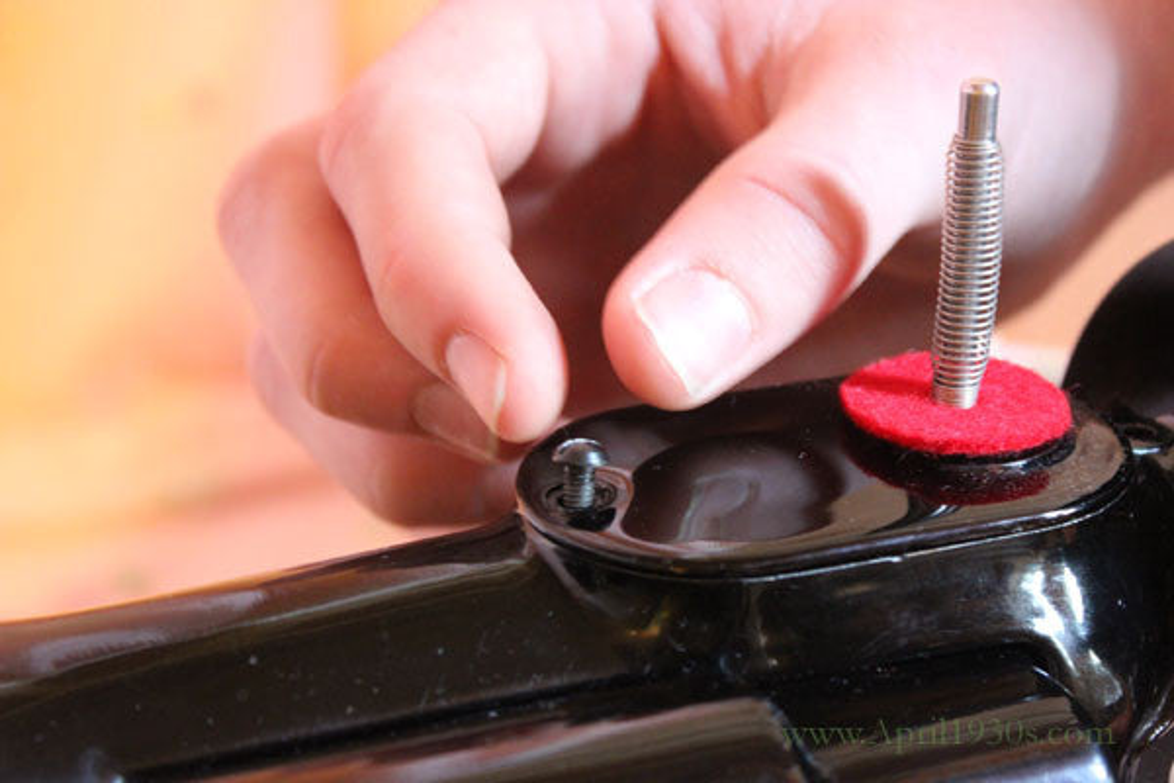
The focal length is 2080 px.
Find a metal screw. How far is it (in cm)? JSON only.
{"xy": [969, 251], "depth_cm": 22.4}
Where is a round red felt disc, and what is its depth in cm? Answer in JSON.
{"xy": [953, 427], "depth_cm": 22.4}
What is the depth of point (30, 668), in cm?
20.7
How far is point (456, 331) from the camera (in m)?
0.243
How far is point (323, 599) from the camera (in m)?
0.212
